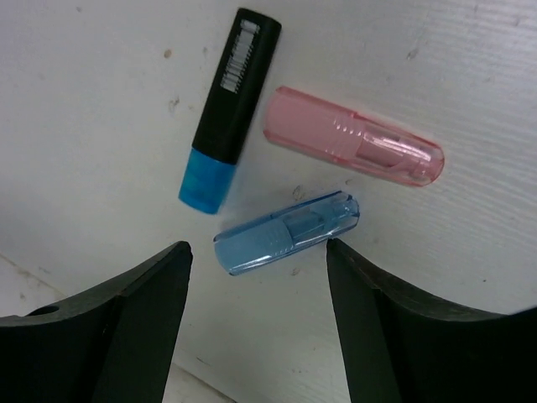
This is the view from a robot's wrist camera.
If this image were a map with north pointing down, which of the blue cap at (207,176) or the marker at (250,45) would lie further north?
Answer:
The blue cap
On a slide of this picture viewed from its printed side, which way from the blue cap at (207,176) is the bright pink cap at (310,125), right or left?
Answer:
Right
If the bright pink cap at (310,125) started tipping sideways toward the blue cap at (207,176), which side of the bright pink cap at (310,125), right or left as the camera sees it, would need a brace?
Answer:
Left
